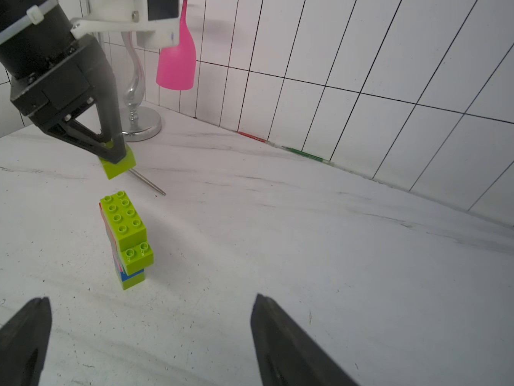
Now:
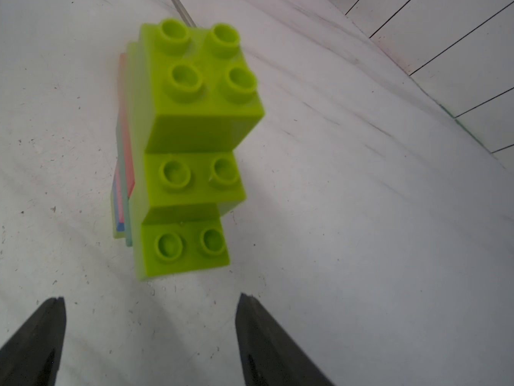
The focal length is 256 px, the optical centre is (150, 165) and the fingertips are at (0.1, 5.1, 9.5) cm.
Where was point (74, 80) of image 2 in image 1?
[79, 224]
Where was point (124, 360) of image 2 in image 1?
[145, 345]
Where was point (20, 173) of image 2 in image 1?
[67, 279]
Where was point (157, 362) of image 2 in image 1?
[163, 339]
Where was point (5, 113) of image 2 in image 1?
[50, 255]
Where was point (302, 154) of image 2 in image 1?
[212, 209]
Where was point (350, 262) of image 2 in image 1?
[254, 252]
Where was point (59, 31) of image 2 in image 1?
[64, 204]
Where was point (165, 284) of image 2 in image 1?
[156, 302]
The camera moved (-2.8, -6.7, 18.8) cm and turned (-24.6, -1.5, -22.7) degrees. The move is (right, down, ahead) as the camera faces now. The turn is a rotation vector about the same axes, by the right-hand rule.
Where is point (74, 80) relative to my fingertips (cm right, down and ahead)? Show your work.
Match in image 1: (79, 224)
Lens distortion: small, but non-square pixels can throw off triangulation
Depth by eye ~ 22.9 cm
Right of the camera ~ -6.9 cm
Down from the camera ~ -7.1 cm
From the fingertips = (right, down, depth) - fingertips = (-6.9, -7.1, 22.9) - (0.1, 5.1, 9.5) = (-7.0, -12.2, 13.4) cm
If I closed now, would that point be between the fingertips? no
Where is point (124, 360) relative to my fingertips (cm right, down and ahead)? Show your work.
Match in image 1: (145, 345)
Lens distortion: small
With the camera's turn undone = (145, 345) rotated by (24.6, 1.5, 22.7) degrees = (114, 203)
Shift in y = 203 - 360 = -157 px
Pixels from centre = 203 - 165 = 38 px
Depth = (focal length * move down - pixels from centre * move ahead) / shift = (256 * (-6.7) - 38 * 18.8) / (-157) = (-1715.2 - 714.4) / (-157) = -2429.6 / (-157) = 15.5 cm
Right of the camera ~ -1.6 cm
Down from the camera ~ 11.0 cm
From the fingertips = (right, down, depth) - fingertips = (-1.6, 11.0, 15.5) - (0.1, 5.1, 9.5) = (-1.7, 5.9, 6.0) cm
If I closed now, would that point be between the fingertips? no
